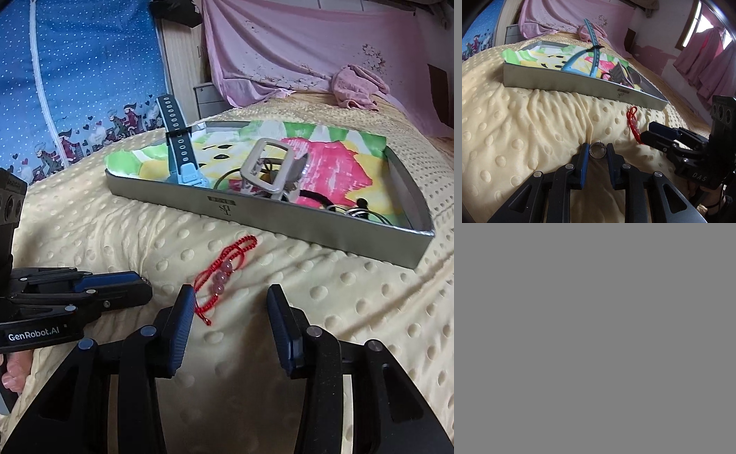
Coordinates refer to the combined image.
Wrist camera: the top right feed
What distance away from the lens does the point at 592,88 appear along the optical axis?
14.1 centimetres

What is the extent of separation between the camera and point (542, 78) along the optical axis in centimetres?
10.8

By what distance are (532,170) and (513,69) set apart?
0.11 metres

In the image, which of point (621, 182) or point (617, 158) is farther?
point (617, 158)

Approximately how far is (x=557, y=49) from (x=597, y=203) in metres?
0.37

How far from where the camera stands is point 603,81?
0.13 metres

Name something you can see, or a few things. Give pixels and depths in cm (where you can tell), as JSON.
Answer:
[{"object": "bumpy yellow bed blanket", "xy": [513, 123], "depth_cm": 7.5}, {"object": "small silver ring", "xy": [598, 150]}]

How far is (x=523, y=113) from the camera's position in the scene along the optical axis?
8.7 centimetres

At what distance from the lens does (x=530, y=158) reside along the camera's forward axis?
6.7 centimetres

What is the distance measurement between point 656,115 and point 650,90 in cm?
11.9

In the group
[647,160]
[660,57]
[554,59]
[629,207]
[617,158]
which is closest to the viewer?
[629,207]

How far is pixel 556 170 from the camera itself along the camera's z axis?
69 mm

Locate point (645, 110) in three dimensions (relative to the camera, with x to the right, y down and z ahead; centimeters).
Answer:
(9.6, -1.9, 19.6)

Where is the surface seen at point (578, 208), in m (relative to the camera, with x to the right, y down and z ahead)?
(-0.016, 0.072, 0.062)

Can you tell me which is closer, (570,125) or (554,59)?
(570,125)

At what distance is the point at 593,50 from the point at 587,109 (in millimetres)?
79

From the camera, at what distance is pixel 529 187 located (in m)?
0.05

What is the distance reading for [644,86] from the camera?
0.31 metres
